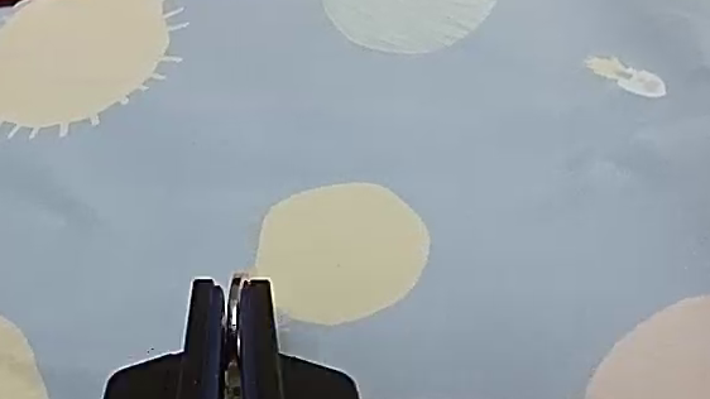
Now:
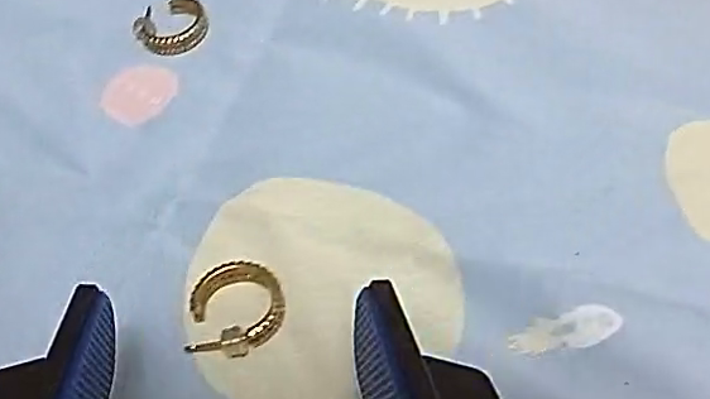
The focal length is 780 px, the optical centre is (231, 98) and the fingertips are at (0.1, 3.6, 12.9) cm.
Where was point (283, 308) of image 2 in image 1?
out of view
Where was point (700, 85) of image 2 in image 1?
[314, 149]
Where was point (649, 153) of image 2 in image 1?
[244, 235]
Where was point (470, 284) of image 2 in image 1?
[51, 388]
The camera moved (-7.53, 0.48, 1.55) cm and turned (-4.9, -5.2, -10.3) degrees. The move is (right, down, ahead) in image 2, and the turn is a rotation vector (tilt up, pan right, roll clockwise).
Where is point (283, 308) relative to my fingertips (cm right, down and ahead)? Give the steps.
Match in image 1: out of view, so can't triangulate
Depth by eye ≈ 14.1 cm
Right of the camera = (x - centre x) × depth / focal length = (283 - 231) × 14.1 / 780 = 0.9 cm
Down from the camera = (y - centre y) × depth / focal length = (308 - 98) × 14.1 / 780 = 3.8 cm
Offset = (right, down, depth) - fingertips = (0.9, 3.8, 14.1) - (0.1, 3.6, 12.9) = (0.8, 0.2, 1.2) cm
Would the fingertips close on that exact spot? maybe
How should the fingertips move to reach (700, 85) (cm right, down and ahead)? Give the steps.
Match in image 1: (314, 149)
Lens distortion: too large to triangulate
Depth by eye ≈ 15.4 cm
Right of the camera ≈ 10.7 cm
Down from the camera ≈ -0.3 cm
Offset = (right, down, depth) - fingertips = (10.7, -0.3, 15.4) - (0.1, 3.6, 12.9) = (10.6, -3.9, 2.5) cm
Would the fingertips close on that exact spot? no
